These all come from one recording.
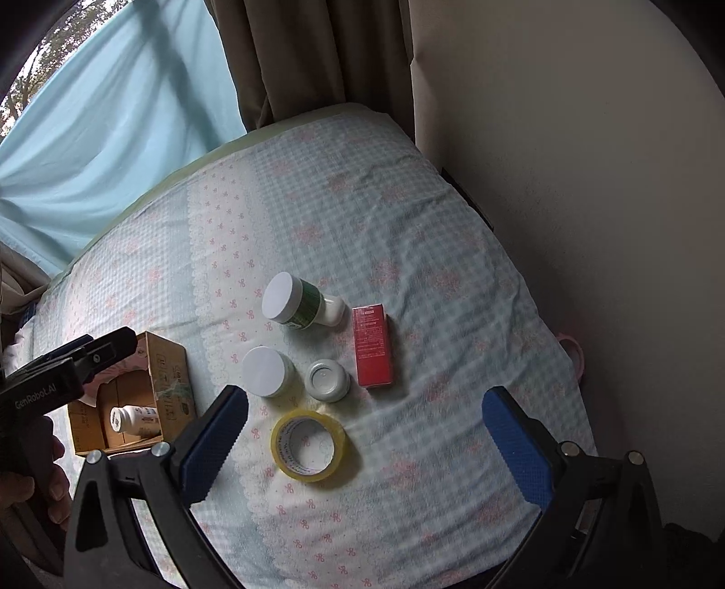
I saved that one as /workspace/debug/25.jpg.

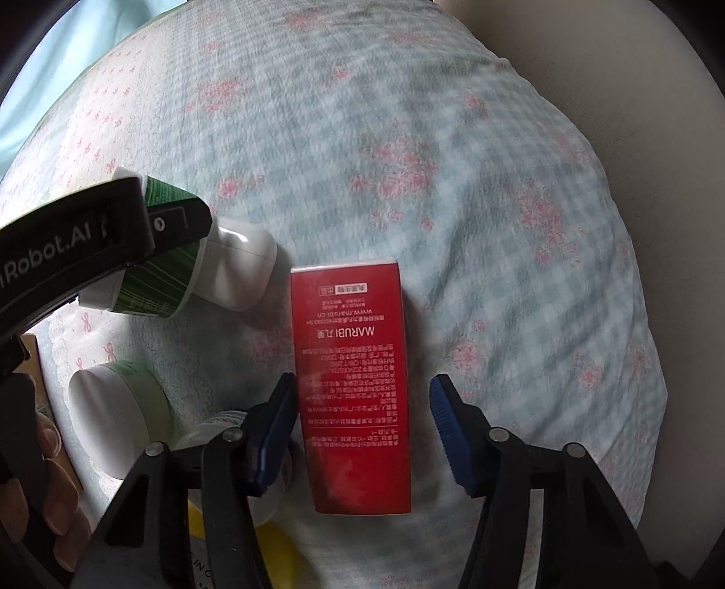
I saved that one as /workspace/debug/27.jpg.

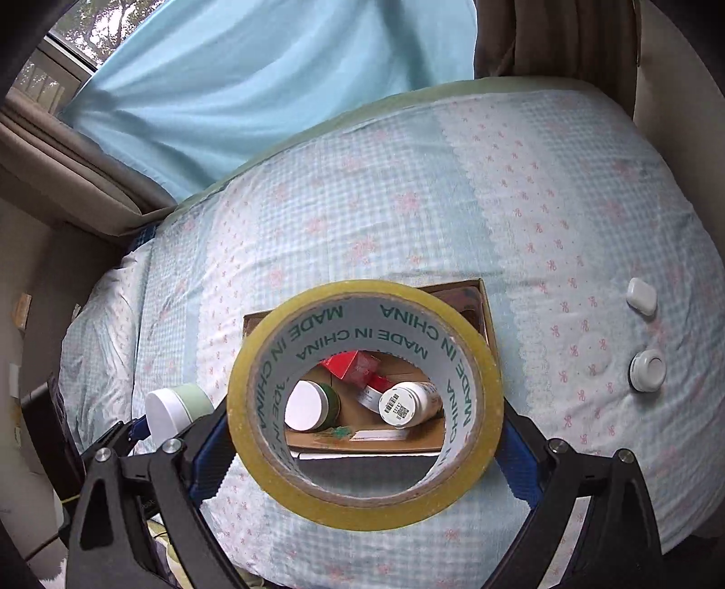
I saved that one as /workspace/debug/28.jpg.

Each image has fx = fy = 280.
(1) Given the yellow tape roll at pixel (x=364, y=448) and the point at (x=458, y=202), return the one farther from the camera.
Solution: point at (x=458, y=202)
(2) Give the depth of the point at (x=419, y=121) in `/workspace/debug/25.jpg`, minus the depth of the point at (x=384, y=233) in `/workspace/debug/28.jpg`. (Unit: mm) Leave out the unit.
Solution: 257
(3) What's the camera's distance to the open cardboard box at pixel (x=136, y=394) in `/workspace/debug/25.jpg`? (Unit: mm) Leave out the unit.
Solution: 379
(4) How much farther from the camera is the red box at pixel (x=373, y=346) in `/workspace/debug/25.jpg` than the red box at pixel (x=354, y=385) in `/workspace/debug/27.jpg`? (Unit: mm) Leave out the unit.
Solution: 247
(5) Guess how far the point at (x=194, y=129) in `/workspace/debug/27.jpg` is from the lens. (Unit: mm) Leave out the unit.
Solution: 138
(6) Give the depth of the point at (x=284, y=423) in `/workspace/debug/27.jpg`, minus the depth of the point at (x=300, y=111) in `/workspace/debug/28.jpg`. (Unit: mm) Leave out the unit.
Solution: -627
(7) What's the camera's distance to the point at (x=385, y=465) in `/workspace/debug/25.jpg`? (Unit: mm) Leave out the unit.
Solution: 315
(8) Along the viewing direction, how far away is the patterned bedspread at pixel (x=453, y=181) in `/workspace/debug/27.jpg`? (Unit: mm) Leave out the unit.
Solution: 136
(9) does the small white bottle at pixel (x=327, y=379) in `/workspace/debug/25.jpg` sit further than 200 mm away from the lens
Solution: yes
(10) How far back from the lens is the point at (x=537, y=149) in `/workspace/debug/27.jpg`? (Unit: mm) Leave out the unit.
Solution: 143
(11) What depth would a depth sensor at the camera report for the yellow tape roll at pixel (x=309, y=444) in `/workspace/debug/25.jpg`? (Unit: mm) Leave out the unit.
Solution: 343
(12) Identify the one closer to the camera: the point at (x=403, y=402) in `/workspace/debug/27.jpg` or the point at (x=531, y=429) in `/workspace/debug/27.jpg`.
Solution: point at (x=403, y=402) in `/workspace/debug/27.jpg`
